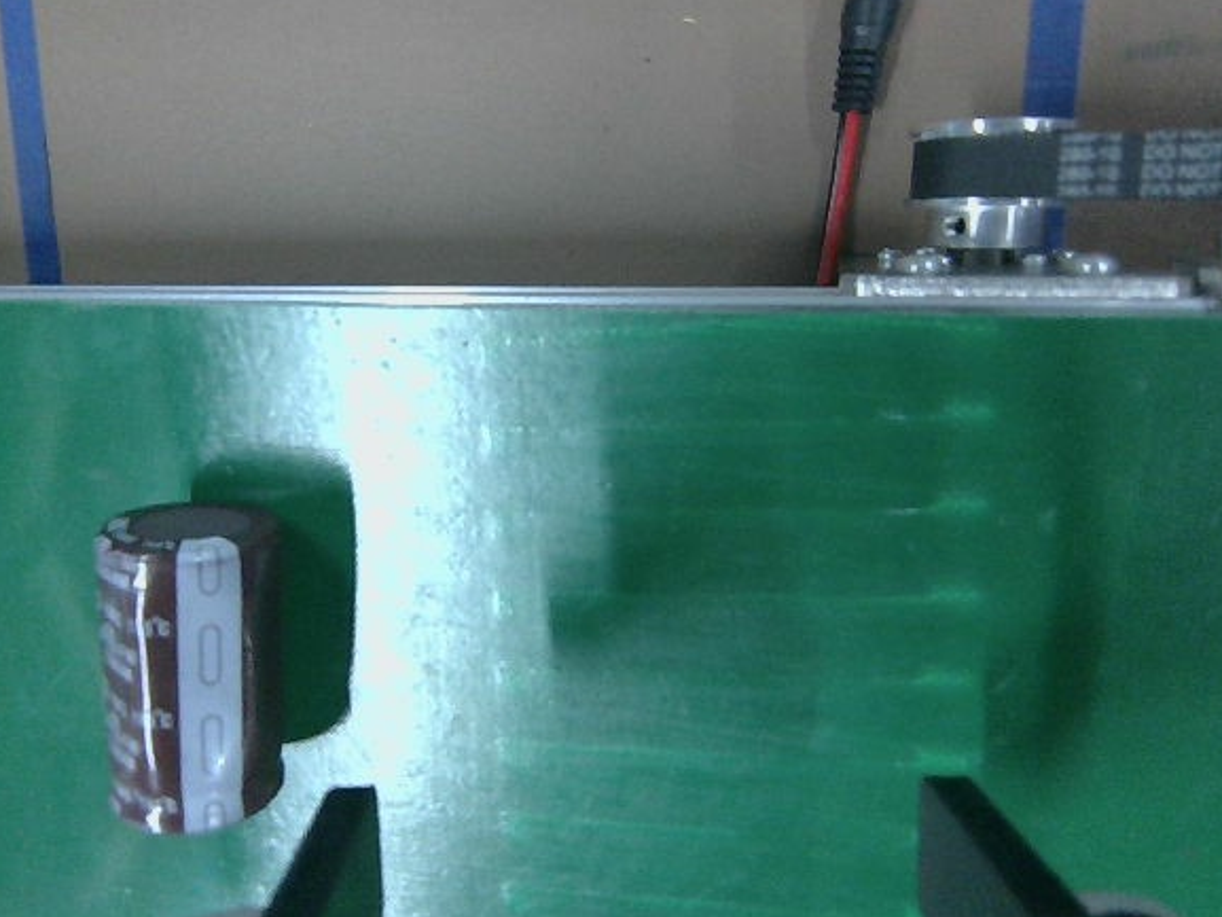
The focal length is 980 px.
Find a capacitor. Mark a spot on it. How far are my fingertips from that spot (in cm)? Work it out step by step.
Where the fingertips would meet: pixel (644, 810), depth: about 16.0 cm
Capacitor: pixel (191, 638), depth: about 17.1 cm
Forward = object depth - fingertip depth = 17.1 - 16.0 = 1.1 cm
Right of the fingertips: about -7.9 cm
Down from the fingertips: about -2.6 cm
Straight-line distance = sqrt(forward^2 + right^2 + down^2) = sqrt(1.1^2 + (-7.9)^2 + (-2.6)^2) = 8.4 cm
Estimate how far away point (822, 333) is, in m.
0.15
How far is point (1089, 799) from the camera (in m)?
0.16
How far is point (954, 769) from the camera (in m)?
0.17
